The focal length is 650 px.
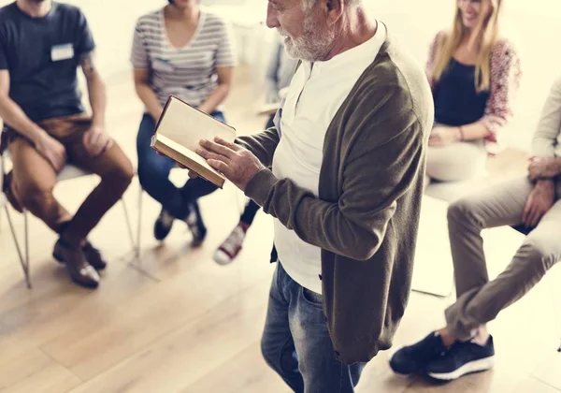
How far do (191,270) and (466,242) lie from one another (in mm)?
1159

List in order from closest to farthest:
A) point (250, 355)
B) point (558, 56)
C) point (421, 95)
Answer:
point (421, 95)
point (250, 355)
point (558, 56)

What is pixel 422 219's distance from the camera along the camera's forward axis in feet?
10.7

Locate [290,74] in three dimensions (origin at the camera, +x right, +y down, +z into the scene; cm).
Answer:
(5, -60, 320)

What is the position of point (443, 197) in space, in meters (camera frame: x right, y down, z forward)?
(0.61, 0.01, 2.43)

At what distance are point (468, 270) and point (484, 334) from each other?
10.2 inches

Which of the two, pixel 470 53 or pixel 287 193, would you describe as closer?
pixel 287 193

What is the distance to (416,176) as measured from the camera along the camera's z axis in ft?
4.14

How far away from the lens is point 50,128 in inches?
104

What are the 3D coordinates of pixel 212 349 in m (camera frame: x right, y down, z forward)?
(-0.24, 0.55, 2.32)

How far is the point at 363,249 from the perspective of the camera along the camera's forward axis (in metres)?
1.21

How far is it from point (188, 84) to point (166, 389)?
4.25ft

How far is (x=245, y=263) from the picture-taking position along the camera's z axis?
2.83 meters

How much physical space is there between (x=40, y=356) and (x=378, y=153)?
162 centimetres

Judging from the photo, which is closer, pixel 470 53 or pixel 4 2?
pixel 470 53

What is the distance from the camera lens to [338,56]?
1.26m

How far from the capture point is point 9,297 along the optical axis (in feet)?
8.31

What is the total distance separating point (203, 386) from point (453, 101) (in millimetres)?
1477

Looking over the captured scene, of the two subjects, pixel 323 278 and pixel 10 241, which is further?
pixel 10 241

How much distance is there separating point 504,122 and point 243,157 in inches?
59.3

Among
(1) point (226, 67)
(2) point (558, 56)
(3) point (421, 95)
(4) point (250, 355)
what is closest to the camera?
(3) point (421, 95)

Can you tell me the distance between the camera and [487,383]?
2.22m

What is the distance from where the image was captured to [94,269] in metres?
2.71
